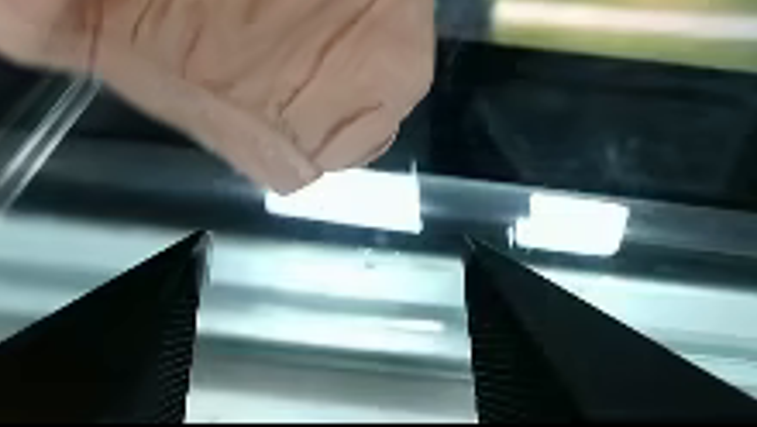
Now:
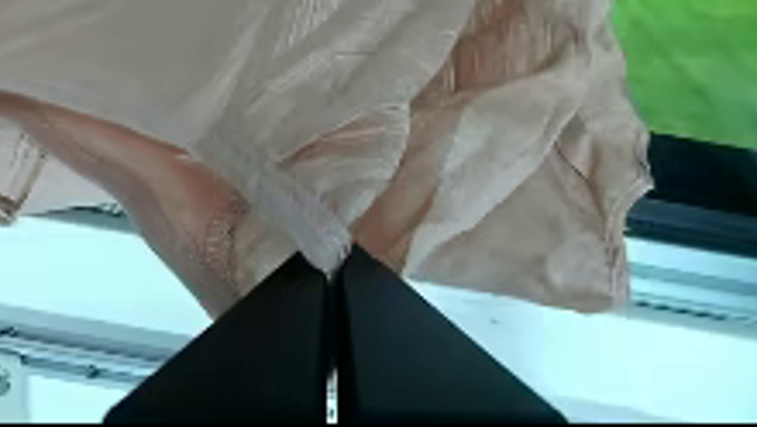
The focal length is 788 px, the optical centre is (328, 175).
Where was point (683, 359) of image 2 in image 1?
out of view
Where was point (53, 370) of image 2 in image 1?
out of view
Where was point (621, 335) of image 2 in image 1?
out of view
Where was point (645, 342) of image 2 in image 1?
out of view
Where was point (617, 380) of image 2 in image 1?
out of view
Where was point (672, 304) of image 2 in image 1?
out of view
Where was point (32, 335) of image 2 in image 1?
out of view
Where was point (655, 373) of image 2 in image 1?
out of view
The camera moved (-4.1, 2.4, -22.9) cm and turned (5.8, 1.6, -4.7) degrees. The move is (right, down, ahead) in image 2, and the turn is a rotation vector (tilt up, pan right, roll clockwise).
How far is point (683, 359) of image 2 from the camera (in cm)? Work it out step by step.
Same point in image 1: out of view, so can't triangulate
Estimated depth ≈ 44.1 cm
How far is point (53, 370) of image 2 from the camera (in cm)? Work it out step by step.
Same point in image 1: out of view, so can't triangulate
Estimated depth ≈ 47.8 cm
